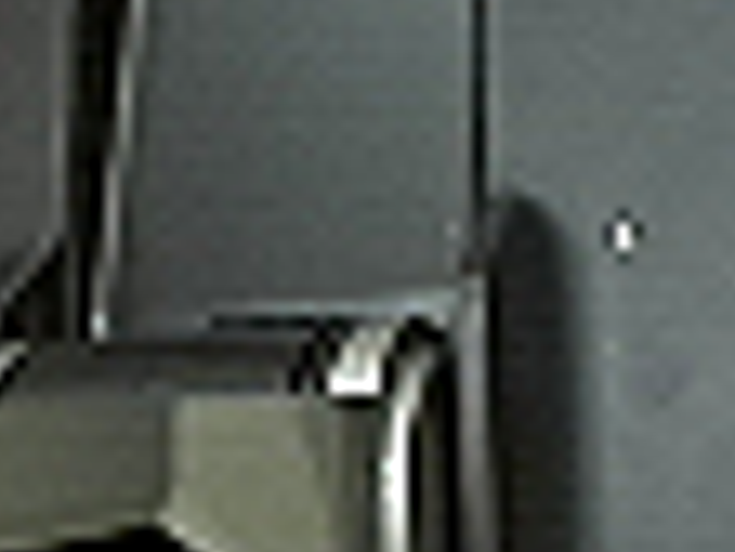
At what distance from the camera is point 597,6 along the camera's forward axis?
436 mm

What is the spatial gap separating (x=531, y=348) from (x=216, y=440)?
0.503 feet

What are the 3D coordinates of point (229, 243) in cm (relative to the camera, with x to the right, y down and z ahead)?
(-6.0, -1.4, 51.5)

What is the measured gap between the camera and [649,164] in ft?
1.377

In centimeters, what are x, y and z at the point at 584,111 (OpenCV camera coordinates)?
(7.5, -5.7, 43.0)

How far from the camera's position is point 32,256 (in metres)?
0.525

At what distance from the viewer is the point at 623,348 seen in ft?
1.336

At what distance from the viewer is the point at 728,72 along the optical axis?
0.419m

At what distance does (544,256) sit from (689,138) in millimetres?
62

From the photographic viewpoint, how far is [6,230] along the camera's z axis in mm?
534

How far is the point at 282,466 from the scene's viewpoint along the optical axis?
316mm

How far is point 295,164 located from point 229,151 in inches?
1.33

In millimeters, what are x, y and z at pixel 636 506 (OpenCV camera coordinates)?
(88, 76, 396)

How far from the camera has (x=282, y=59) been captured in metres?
0.523

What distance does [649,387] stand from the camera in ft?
1.322

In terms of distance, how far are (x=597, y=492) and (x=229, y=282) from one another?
0.621 ft

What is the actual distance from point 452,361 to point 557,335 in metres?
0.049
